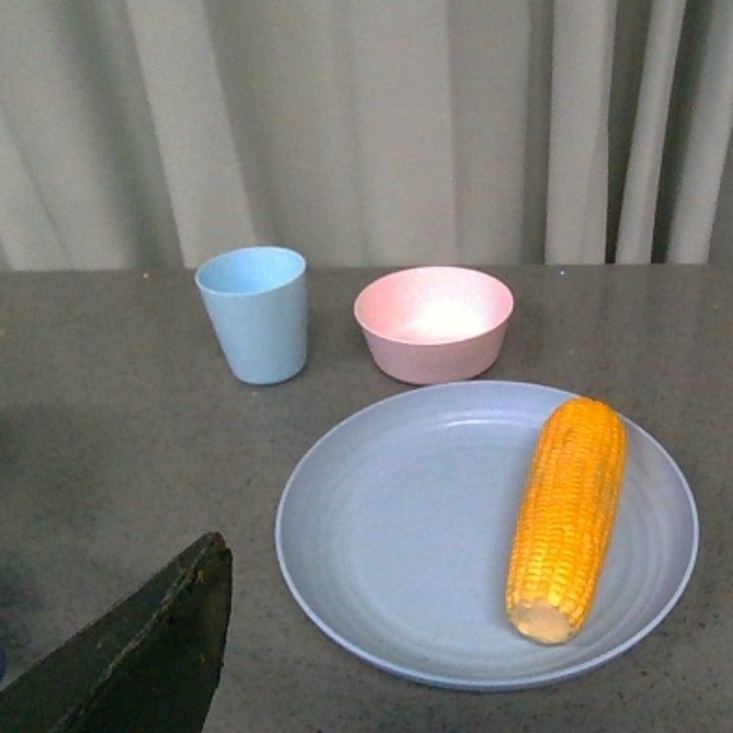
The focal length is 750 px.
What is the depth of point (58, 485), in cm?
46.3
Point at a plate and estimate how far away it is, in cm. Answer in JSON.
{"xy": [396, 510], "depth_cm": 43.3}
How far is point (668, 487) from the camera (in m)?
0.42
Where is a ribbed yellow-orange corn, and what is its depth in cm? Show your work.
Position in the image: (575, 482)
Endpoints: (521, 509), (610, 531)
Size in pixels = sqrt((610 - 521)**2 + (531 - 509)**2) = 92 px
Physical size ~ 4.5 cm
Distance = focal length * physical size / size in pixels = 750 * 4.5 / 92 = 36.7 cm
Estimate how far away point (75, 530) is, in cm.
43.0
